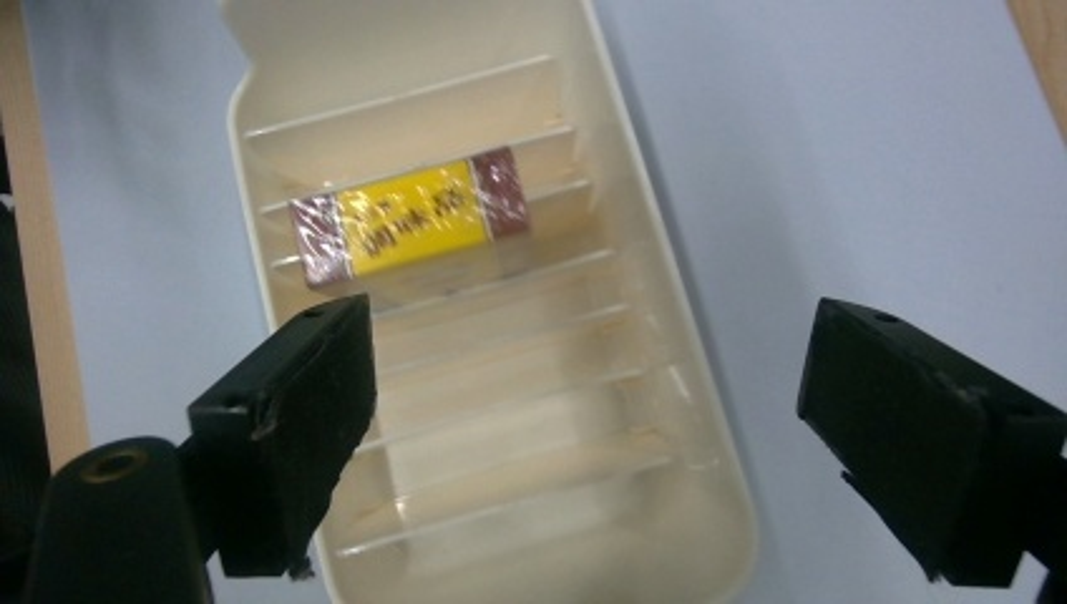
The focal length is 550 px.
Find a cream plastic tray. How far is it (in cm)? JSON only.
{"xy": [542, 484], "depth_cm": 24.6}
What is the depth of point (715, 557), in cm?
16.9
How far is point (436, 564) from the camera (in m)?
0.241
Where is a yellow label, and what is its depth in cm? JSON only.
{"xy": [408, 215], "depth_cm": 13.7}
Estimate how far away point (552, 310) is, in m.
0.257
